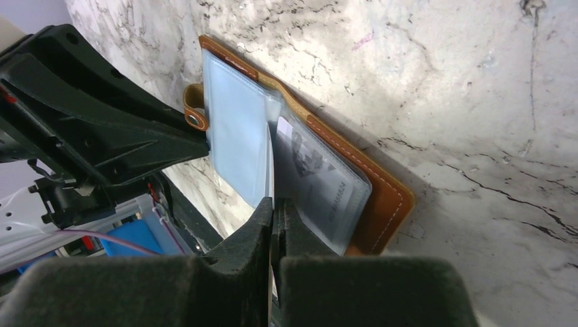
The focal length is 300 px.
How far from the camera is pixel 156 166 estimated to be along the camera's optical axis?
228mm

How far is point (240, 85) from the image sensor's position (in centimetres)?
16.3

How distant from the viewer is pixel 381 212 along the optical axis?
120 mm

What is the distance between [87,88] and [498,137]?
9.59 inches

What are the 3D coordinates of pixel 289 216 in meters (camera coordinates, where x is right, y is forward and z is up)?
(-0.001, 0.110, -0.019)

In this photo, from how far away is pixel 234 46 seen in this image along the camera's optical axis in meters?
0.17

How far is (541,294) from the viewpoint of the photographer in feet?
0.30

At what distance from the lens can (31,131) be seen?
0.19 m

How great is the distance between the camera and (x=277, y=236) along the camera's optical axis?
0.307 feet

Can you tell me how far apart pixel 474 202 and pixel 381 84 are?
0.05 meters

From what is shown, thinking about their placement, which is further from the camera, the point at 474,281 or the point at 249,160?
the point at 249,160

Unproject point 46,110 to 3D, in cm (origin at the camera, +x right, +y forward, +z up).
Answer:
(-15.2, 18.1, 3.4)

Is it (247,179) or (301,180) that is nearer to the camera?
(301,180)

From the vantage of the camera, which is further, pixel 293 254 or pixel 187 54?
pixel 187 54

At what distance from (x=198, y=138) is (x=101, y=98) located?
2.94 inches

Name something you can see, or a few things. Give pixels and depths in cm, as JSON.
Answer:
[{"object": "pockets", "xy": [320, 183], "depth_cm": 13.7}]

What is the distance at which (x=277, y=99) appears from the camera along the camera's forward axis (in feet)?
0.48

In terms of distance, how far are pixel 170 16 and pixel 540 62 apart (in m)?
0.23
